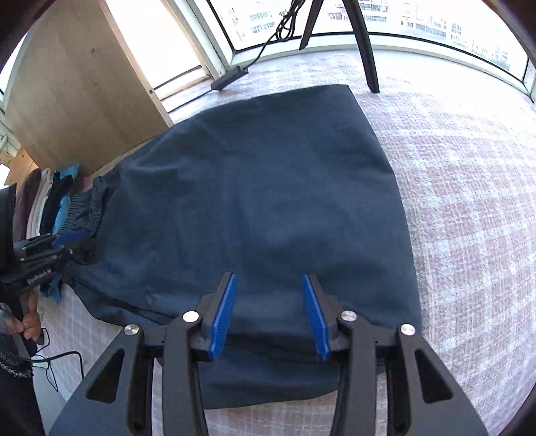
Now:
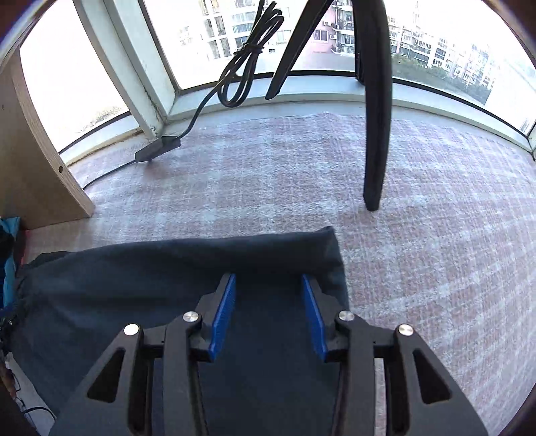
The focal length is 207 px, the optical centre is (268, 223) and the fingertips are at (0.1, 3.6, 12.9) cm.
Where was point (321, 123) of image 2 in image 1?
[339, 60]
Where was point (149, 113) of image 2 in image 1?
[217, 62]
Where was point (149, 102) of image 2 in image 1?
[216, 55]
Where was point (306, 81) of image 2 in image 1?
[325, 38]
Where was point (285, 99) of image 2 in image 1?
[313, 50]
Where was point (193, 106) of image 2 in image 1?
[247, 59]
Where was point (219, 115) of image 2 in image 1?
[269, 62]
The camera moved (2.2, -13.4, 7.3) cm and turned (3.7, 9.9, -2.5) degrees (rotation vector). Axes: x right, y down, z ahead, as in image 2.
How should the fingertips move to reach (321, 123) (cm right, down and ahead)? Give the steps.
In image 1: (339, 60)
Lens distortion: too large to triangulate
Depth ≈ 20.2 cm
Right of the camera ≈ 5.8 cm
Down from the camera ≈ -10.8 cm
From the fingertips = (right, down, depth) - fingertips = (5.8, -10.8, 20.2) - (0.1, 3.6, 12.9) = (5.7, -14.4, 7.3) cm
Between the fingers? no
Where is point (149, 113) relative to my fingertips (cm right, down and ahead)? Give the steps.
In image 1: (217, 62)
Lens distortion: too large to triangulate
Depth ≈ 20.1 cm
Right of the camera ≈ -14.9 cm
Down from the camera ≈ -13.7 cm
From the fingertips = (right, down, depth) - fingertips = (-14.9, -13.7, 20.1) - (0.1, 3.6, 12.9) = (-15.0, -17.3, 7.2) cm
Between the fingers? no
